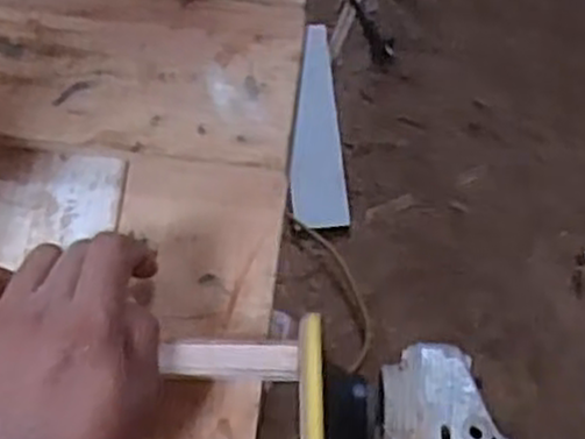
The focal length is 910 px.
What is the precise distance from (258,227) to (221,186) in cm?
3.0

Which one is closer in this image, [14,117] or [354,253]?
[14,117]

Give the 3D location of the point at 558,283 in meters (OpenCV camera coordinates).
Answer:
(0.381, 0.092, 1.290)

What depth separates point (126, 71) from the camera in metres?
0.485

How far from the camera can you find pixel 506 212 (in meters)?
1.310

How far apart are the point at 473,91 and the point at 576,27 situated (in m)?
0.184

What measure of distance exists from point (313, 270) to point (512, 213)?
0.300 metres

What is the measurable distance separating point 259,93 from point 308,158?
32.42 inches

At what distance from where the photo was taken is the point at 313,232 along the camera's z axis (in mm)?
1308

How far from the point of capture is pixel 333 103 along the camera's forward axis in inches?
52.42

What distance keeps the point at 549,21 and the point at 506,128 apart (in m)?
0.182

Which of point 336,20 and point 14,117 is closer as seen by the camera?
point 14,117

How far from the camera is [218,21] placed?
0.488 meters

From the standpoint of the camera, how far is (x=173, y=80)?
0.485 meters

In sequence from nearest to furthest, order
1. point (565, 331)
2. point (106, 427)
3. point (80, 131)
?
point (106, 427)
point (80, 131)
point (565, 331)

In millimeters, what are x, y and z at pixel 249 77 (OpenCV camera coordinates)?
(-23, -76, 487)

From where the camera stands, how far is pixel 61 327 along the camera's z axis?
41.3 cm

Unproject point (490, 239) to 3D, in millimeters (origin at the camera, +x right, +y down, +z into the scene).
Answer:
(287, 29, 1312)

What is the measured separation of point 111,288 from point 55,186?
95 mm

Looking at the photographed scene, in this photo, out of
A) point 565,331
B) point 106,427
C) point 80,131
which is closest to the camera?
point 106,427

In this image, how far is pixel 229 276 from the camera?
1.562ft

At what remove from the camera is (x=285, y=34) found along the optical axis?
487 mm
